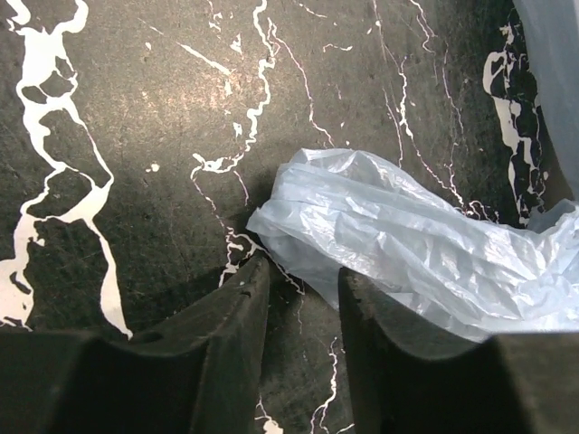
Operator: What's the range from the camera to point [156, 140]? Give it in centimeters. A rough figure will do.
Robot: 13
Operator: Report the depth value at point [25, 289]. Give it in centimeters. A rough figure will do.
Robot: 12
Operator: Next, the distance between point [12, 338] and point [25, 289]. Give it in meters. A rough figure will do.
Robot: 0.11
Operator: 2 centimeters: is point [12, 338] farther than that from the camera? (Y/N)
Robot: Y
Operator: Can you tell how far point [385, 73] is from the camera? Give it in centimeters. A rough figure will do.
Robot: 16
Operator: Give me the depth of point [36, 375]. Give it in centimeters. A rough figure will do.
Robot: 3
